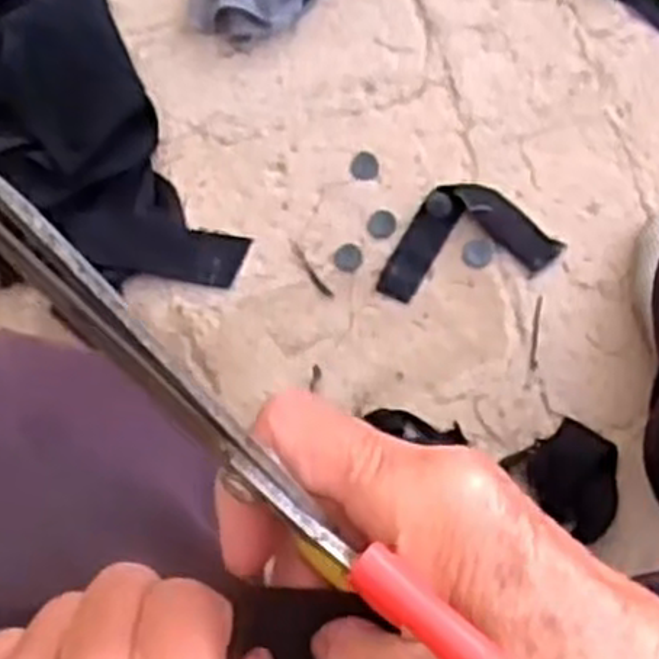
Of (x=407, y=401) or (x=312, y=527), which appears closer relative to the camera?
(x=312, y=527)

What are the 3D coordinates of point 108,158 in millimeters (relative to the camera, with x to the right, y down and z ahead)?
(-163, -125, 812)

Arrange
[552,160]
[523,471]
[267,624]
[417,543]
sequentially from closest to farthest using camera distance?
[417,543] → [267,624] → [523,471] → [552,160]

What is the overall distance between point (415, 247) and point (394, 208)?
0.125ft

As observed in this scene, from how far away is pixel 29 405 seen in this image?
30.4 cm

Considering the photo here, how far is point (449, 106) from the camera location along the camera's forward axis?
32.78 inches

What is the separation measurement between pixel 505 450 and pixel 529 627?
542mm

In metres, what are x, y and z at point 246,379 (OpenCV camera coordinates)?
(-0.061, 0.038, 0.786)

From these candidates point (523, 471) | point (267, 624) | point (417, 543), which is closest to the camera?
point (417, 543)

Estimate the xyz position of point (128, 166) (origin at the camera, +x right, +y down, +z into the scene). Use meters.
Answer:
(-0.150, -0.121, 0.821)

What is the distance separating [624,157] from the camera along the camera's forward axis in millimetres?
809

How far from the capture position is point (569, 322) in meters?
0.774

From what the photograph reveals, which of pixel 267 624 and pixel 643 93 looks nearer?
pixel 267 624

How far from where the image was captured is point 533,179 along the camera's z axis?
811 mm

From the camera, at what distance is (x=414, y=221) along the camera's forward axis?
2.624 ft

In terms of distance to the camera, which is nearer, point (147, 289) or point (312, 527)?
point (312, 527)

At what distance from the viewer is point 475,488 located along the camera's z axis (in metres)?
0.226

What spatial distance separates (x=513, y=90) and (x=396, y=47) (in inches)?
3.87

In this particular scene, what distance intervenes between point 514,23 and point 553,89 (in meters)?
0.063

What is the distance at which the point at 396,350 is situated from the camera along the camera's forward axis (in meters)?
0.778

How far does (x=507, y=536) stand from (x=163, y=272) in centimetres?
61.2

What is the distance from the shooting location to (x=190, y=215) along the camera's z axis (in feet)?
2.684
